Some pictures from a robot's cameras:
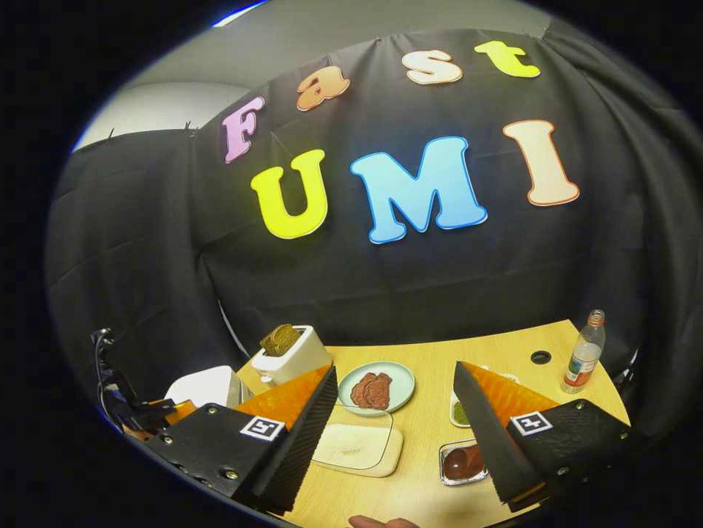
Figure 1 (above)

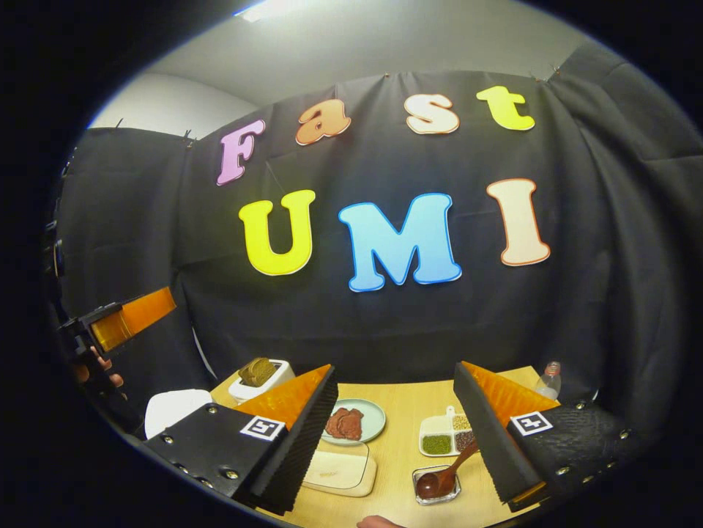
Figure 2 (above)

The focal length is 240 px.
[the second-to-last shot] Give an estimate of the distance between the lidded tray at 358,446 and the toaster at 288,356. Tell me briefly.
roughly 29 centimeters
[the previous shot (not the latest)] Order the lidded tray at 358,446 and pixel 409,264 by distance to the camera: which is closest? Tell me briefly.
Going with the lidded tray at 358,446.
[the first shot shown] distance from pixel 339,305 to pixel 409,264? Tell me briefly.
approx 29 centimeters
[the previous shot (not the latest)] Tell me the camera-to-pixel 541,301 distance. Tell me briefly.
Maybe 52 centimeters.
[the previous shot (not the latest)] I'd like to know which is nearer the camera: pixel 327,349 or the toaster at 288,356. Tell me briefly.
The closer one is the toaster at 288,356.
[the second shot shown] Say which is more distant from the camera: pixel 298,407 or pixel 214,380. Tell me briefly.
Pixel 214,380, by depth.
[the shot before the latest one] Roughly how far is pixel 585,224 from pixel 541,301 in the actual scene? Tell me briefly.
Straight line: 30 centimeters.
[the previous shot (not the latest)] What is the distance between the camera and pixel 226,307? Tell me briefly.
Somewhere near 95 centimeters.
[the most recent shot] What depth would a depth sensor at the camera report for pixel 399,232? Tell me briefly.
It's about 68 centimeters away.
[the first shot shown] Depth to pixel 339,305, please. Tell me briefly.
I'd estimate 79 centimeters.
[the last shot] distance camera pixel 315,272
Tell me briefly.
It's roughly 76 centimeters from the lens.
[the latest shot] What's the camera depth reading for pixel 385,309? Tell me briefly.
Close to 70 centimeters.
